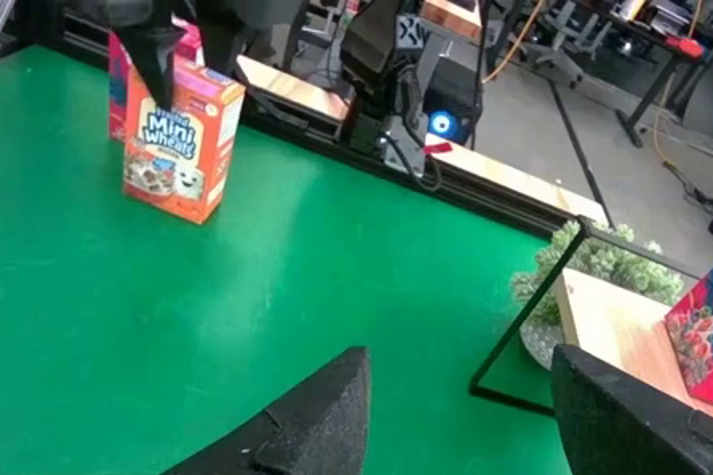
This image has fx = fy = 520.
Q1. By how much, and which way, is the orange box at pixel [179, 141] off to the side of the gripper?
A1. About 0.209 m left.

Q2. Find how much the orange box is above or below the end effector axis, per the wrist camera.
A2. Just 0.019 m up.

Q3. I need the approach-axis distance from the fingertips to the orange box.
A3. Around 0.334 m to go.

